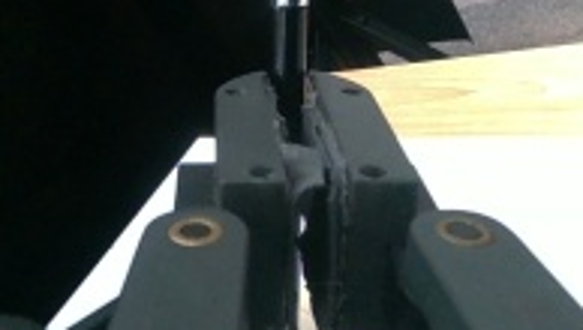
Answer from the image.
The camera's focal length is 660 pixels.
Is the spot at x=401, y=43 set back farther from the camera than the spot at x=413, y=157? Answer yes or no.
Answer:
yes
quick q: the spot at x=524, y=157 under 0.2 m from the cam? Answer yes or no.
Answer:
no
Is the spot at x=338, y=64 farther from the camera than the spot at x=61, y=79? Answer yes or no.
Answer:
yes
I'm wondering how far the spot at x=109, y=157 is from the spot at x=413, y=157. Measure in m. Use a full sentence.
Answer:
The spot at x=413, y=157 and the spot at x=109, y=157 sit about 0.97 m from each other.
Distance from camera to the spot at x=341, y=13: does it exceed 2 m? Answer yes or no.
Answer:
no
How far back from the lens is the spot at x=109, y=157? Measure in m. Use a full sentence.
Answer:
The camera sees the spot at x=109, y=157 at a depth of 1.26 m.
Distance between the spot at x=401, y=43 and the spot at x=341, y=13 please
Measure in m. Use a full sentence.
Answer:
The real-world distance between the spot at x=401, y=43 and the spot at x=341, y=13 is approximately 0.15 m.
